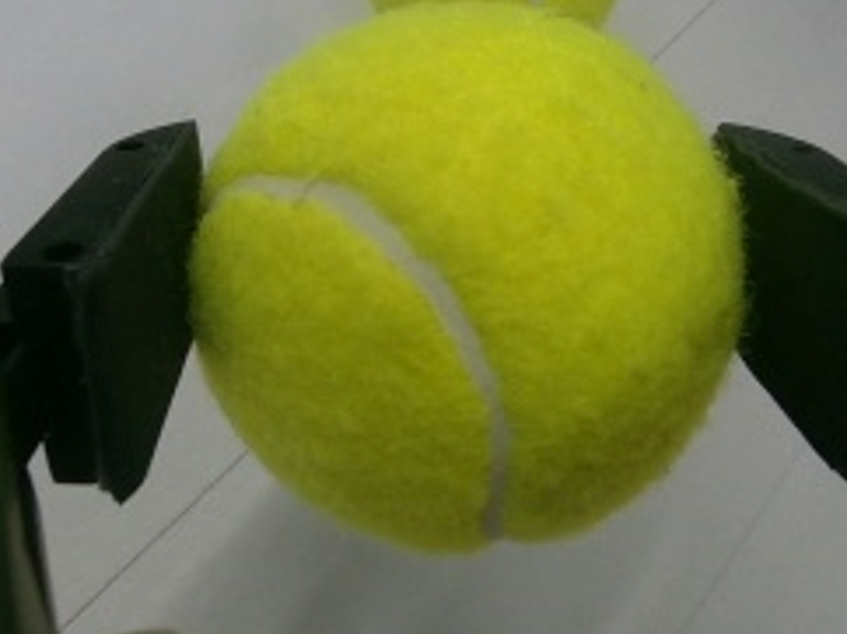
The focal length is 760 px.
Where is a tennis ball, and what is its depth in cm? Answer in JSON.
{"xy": [463, 267], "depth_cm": 7.7}
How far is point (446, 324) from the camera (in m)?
0.078
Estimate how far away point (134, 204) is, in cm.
8.5
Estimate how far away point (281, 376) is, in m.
0.087
